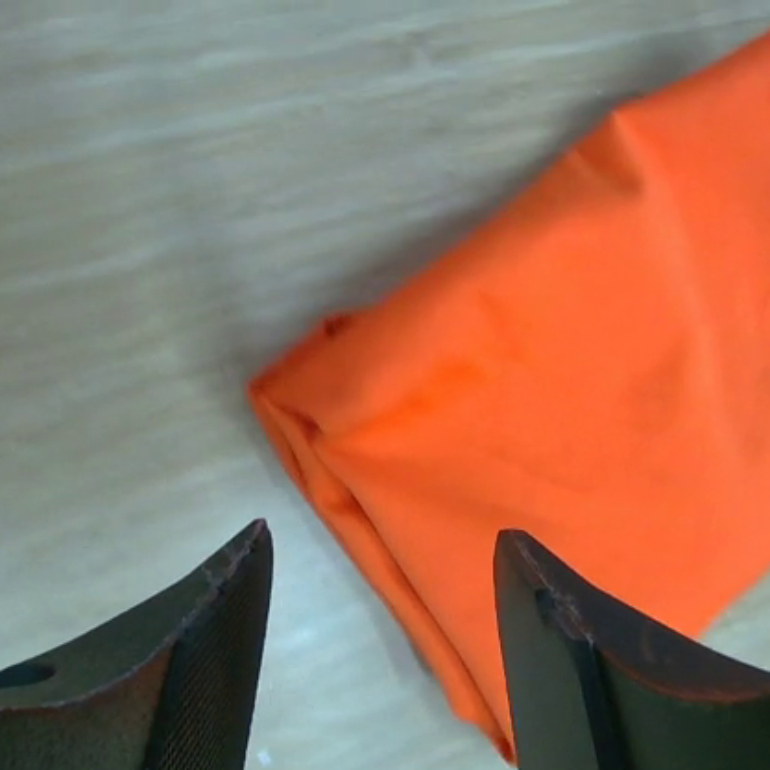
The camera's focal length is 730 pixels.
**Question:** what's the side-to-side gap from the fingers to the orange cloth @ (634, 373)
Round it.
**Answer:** Roughly 3 inches right for the orange cloth @ (634, 373).

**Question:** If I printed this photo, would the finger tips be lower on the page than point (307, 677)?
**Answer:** No.

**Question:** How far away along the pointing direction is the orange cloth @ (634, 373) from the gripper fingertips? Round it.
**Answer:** That'd be 4 inches.

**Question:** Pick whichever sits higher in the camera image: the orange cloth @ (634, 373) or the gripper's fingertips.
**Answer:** The orange cloth @ (634, 373) is higher in the camera image.

